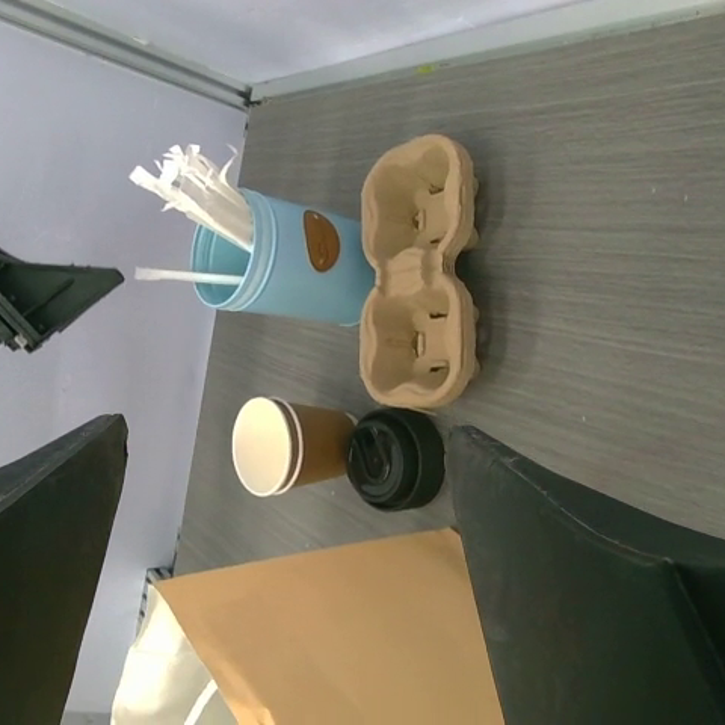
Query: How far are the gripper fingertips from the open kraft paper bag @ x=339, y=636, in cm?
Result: 21.7 centimetres
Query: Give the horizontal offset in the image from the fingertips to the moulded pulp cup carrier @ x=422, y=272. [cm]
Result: Right by 10.0 centimetres
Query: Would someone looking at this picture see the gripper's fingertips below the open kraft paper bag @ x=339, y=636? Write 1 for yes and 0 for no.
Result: 0
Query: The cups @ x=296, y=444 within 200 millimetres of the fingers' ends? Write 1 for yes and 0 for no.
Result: 0
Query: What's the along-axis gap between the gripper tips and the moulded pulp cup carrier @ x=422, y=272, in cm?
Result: 26.6 centimetres
